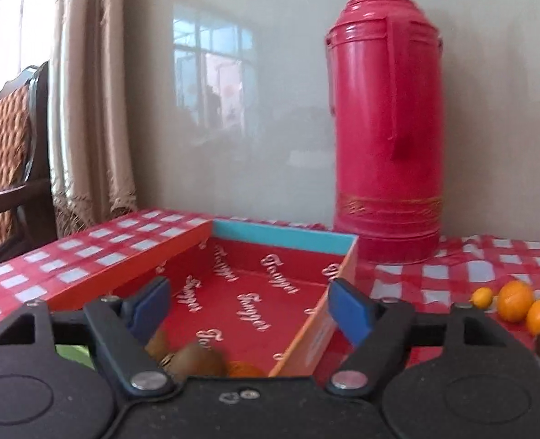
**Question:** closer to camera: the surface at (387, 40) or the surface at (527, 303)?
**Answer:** surface at (527, 303)

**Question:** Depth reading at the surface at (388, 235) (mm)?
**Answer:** 376

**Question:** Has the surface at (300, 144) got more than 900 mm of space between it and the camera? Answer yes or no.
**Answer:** No.

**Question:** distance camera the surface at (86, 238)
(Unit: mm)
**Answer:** 485

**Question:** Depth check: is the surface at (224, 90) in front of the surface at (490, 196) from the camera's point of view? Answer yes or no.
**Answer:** No.

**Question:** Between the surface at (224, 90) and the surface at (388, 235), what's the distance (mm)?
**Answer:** 396

